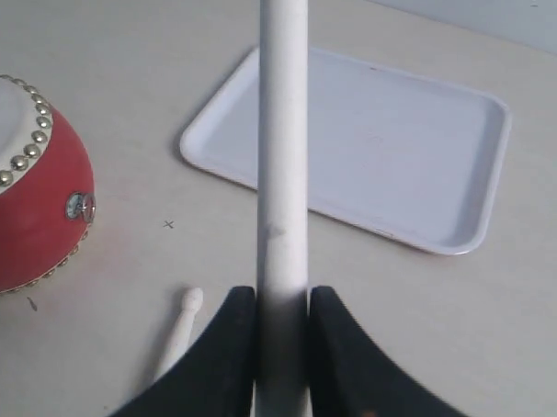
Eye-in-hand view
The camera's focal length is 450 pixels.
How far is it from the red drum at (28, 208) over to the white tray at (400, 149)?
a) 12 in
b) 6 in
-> a
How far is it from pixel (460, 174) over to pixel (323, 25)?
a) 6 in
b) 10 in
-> b
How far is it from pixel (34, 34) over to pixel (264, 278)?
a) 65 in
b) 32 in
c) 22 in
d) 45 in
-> c
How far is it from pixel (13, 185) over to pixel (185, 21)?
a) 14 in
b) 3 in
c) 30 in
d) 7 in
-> a
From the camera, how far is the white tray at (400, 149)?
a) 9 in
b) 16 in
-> b
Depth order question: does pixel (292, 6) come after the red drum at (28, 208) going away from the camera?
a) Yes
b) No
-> b
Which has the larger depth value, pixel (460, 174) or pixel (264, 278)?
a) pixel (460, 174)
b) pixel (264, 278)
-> a
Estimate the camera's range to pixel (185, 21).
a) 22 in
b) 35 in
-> a
